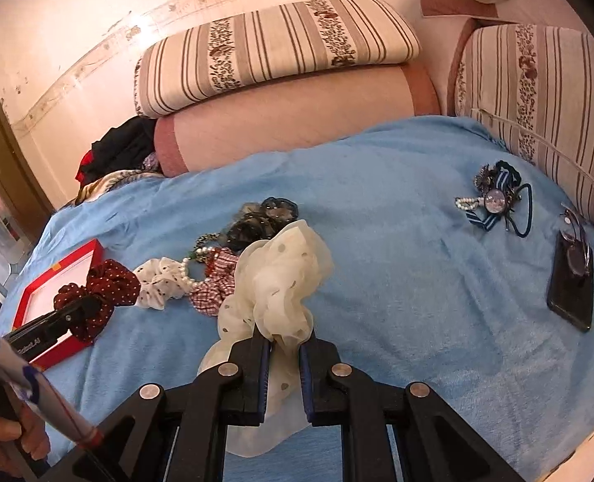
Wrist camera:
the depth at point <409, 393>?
2.4in
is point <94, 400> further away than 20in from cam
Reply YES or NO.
NO
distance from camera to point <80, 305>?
6.1in
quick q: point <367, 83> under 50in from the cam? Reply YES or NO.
YES
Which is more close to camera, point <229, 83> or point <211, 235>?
Point <211, 235>
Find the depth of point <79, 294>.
6.5in
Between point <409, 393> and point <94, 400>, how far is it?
12.7in
